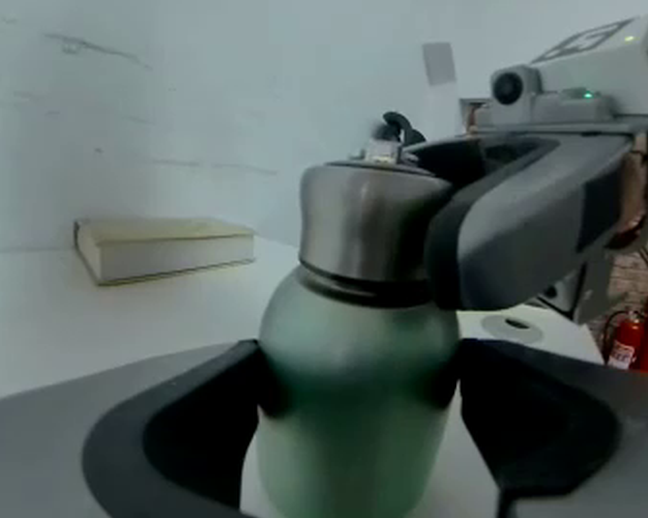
What's the depth of the travel cup at (345, 379) in this frame? Answer in a sentence.
=> The travel cup at (345, 379) is at a depth of 9.0 centimeters.
What's the camera's distance to the surface at (441, 84)? Answer in a sentence.
=> The distance from the camera to the surface at (441, 84) is 128.0 centimeters.
What's the distance from my viewpoint to the surface at (606, 201)? Answer in a sentence.
=> In camera coordinates, the surface at (606, 201) has a depth of 5.6 centimeters.
Figure out whether the surface at (223, 109) or the surface at (438, 14) is nearer the camera. Answer in a sentence.
=> Comparing the surface at (438, 14) and the surface at (223, 109), the smaller distance from the camera belongs to the surface at (223, 109).
How far are the surface at (389, 265) and the travel cup at (345, 379) from each other? Answer in a sentence.
=> The estimated distance from the travel cup at (345, 379) to the surface at (389, 265) is 3.8 centimeters.
From the camera's viewpoint, is the surface at (389, 265) closer in than the surface at (223, 128)?
=> yes
